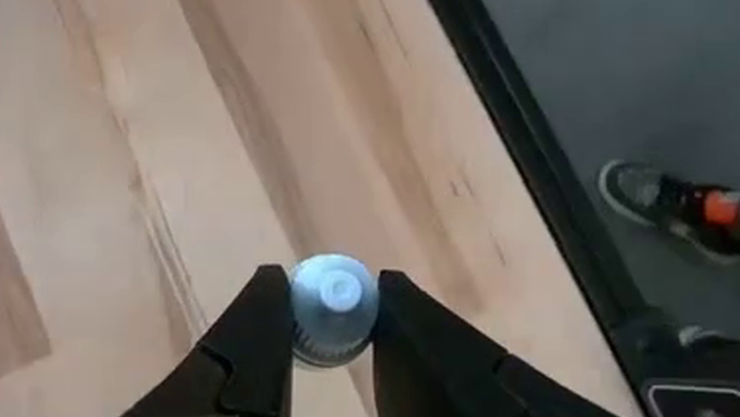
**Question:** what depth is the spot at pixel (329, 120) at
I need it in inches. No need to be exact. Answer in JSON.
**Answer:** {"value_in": 10}

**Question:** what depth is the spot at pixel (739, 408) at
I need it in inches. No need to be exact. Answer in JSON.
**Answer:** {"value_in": 8}

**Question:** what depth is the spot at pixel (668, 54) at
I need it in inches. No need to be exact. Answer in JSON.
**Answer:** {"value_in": 53}

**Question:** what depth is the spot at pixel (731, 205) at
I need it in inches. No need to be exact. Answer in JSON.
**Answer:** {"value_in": 49}

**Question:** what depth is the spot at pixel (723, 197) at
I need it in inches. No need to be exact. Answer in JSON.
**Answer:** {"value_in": 50}

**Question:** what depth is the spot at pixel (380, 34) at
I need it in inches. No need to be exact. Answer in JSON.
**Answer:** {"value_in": 10}

